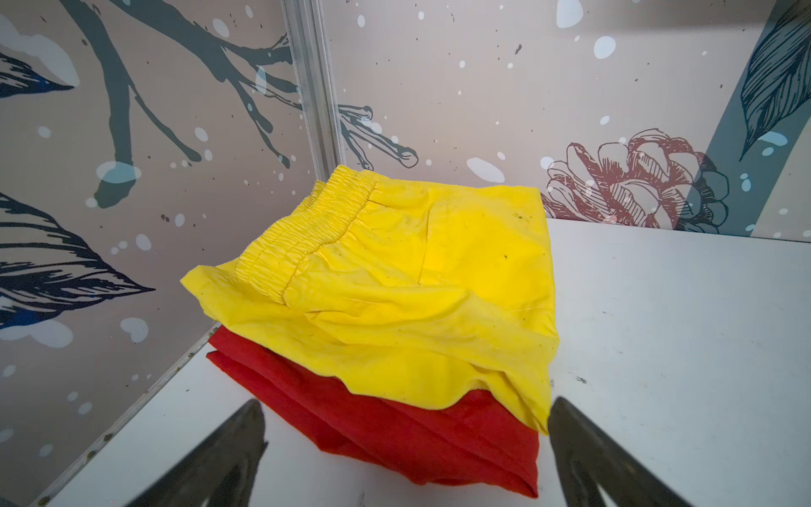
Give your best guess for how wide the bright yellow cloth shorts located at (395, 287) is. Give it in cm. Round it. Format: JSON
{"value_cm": 26}
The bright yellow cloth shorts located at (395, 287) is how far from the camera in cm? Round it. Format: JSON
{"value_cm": 23}
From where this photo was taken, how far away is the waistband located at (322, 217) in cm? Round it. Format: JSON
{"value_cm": 30}
